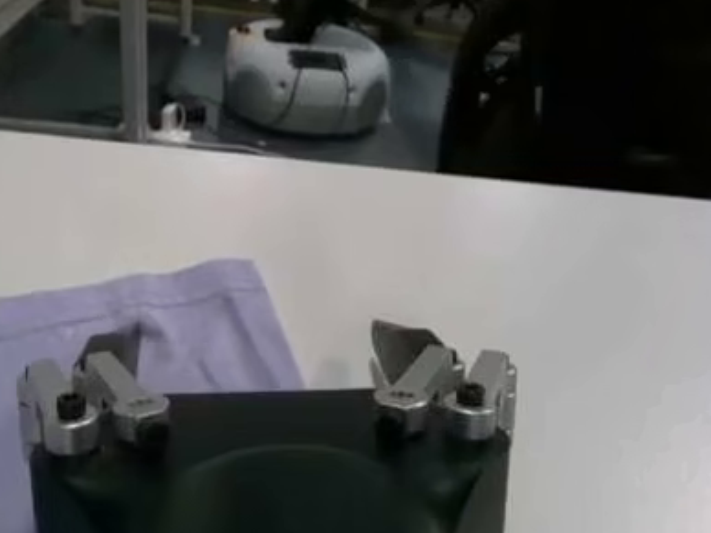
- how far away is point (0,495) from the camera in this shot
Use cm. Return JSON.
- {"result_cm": 16.2}
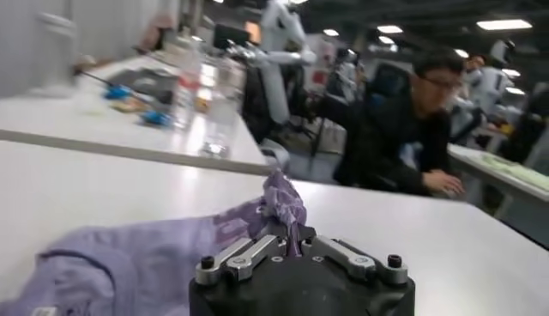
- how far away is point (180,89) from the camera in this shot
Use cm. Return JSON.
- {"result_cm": 71.5}
